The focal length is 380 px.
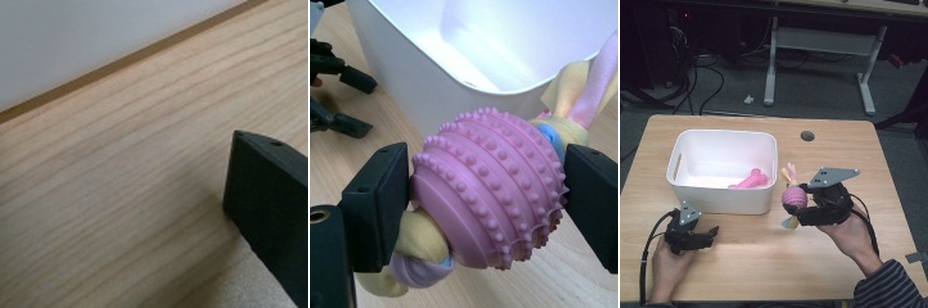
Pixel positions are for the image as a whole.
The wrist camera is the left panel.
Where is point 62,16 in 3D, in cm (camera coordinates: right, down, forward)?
(-2.2, -3.3, 8.8)

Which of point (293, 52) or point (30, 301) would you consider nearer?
point (30, 301)

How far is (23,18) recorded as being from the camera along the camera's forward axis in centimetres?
8.0

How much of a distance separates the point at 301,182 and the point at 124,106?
62 mm

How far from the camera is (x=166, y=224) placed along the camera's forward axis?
4.23 inches

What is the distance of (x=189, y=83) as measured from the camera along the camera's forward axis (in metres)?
0.131

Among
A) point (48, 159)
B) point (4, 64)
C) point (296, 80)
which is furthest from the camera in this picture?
point (296, 80)

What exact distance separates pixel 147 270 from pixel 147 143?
3.7 centimetres

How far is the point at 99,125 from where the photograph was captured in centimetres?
11.7

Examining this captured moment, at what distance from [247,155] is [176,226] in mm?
30

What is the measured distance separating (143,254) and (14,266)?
1.31 inches

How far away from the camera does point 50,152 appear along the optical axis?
0.360 ft

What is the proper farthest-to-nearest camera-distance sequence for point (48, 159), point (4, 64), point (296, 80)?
point (296, 80), point (48, 159), point (4, 64)

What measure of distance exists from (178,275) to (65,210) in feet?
0.109

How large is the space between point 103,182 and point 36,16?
4.9 centimetres

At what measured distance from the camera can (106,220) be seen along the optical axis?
0.104m

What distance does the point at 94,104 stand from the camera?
0.394 ft

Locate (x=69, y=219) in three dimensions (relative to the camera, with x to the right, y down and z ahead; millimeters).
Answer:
(-23, 18, 102)

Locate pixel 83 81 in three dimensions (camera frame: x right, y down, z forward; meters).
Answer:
(-0.023, -0.024, 0.124)

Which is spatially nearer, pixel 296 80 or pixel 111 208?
pixel 111 208

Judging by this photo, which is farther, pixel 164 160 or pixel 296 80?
pixel 296 80

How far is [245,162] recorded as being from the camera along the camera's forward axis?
9.0 centimetres

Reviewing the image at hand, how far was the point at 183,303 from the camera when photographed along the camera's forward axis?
0.326 ft
